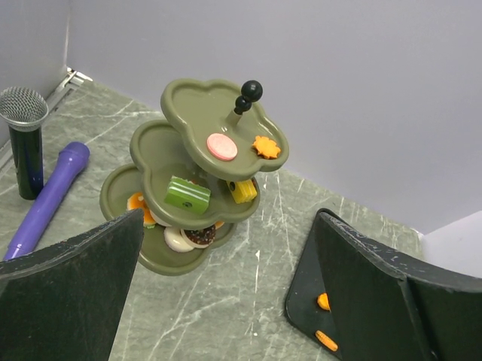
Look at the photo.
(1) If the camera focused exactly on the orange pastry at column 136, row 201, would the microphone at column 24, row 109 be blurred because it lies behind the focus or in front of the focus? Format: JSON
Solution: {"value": "in front of the focus"}
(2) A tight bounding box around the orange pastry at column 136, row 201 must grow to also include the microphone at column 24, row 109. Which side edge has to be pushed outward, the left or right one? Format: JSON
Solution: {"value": "left"}
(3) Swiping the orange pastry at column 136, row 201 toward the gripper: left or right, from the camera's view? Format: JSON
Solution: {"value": "right"}
